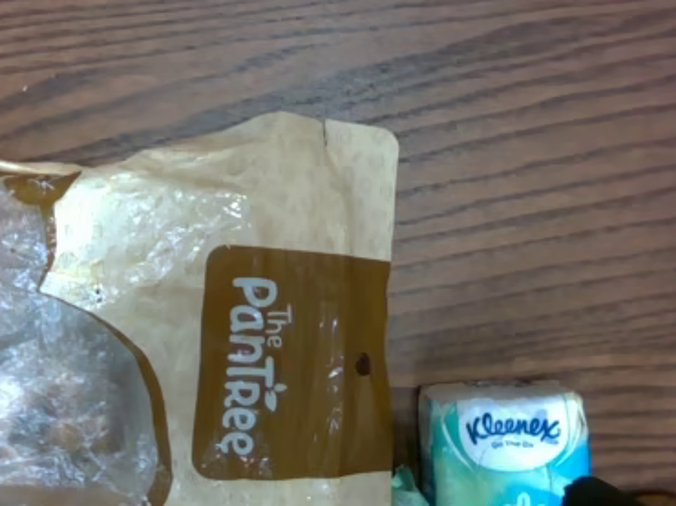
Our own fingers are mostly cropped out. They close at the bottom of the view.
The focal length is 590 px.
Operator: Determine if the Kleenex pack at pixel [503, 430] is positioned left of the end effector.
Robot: no
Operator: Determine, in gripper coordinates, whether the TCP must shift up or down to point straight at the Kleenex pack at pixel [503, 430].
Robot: down
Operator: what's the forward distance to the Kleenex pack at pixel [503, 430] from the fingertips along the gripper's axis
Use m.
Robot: approximately 0.09 meters
